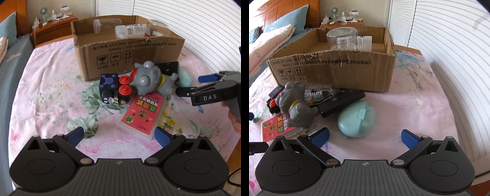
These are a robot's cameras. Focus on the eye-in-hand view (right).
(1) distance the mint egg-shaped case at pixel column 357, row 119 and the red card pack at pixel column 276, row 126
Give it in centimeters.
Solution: The distance is about 13.4 cm.
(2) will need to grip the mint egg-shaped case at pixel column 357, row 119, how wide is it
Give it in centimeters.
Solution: 5.3 cm or so.
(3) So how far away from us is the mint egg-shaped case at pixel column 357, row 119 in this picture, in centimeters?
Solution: The camera is 14.1 cm from the mint egg-shaped case at pixel column 357, row 119.
